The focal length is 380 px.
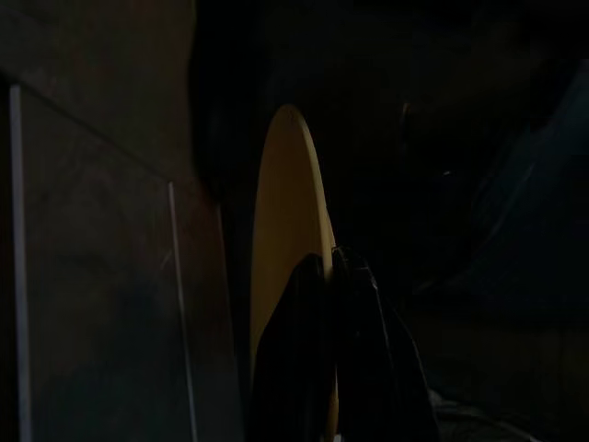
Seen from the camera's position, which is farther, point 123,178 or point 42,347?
point 123,178

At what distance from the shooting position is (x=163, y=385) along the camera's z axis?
0.37m

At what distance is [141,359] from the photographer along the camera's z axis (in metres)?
0.33

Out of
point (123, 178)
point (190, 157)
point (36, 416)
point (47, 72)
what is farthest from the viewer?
point (190, 157)

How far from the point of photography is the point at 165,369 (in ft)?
1.24

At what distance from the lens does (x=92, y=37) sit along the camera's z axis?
0.34 m

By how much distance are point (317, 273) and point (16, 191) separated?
0.714ft

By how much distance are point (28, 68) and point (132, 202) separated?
0.15m

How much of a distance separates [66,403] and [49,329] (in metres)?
0.05

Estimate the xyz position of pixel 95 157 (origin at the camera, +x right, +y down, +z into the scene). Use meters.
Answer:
(-0.170, -0.051, 0.310)

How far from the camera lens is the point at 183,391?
0.42 meters

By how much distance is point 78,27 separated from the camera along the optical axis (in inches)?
12.41

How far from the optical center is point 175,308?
43.2 cm

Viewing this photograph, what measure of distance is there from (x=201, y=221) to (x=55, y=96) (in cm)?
34.8

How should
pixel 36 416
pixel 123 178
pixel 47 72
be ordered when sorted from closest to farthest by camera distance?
pixel 36 416 < pixel 47 72 < pixel 123 178

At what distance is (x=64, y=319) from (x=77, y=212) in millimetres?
79

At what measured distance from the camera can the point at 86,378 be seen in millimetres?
252

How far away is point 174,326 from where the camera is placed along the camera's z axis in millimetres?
421

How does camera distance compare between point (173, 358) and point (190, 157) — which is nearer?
point (173, 358)

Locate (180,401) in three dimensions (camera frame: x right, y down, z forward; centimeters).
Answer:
(-12.8, 20.2, 40.5)

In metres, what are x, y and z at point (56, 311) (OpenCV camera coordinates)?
(-0.153, 0.060, 0.234)

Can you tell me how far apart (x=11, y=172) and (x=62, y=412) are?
0.488ft
